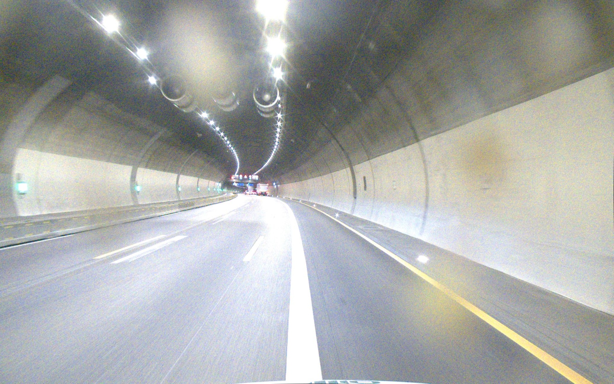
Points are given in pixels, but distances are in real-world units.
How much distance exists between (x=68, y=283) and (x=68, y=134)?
21.5 metres

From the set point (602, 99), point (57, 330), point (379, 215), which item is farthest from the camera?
point (379, 215)

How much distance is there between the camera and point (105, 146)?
33.5 m

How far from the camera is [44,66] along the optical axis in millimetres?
20624

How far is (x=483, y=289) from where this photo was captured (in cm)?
768

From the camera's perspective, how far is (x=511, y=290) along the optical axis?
770cm

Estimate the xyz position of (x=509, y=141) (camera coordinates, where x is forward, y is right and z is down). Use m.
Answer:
(10.07, 3.85, -0.88)

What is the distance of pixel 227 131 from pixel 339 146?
93.2 feet

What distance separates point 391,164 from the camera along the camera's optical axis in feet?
71.1

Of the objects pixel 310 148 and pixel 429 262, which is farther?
pixel 310 148

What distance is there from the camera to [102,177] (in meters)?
34.7

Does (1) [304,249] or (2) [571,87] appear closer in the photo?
(2) [571,87]

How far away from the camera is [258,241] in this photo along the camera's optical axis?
49.7 feet

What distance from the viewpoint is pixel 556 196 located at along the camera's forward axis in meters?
8.43

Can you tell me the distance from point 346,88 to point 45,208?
16.4 m

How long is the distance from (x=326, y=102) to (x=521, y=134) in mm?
18275

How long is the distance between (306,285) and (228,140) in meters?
61.9

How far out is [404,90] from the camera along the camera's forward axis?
50.0ft

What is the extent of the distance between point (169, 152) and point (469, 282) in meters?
45.5

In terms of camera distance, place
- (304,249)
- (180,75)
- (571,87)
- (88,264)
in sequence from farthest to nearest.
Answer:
(180,75) > (304,249) > (88,264) > (571,87)

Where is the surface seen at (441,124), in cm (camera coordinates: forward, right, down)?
(1385, 346, -166)

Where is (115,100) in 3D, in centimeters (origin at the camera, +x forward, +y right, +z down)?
(2893, -1101, -475)

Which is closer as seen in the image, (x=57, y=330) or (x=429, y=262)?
(x=57, y=330)
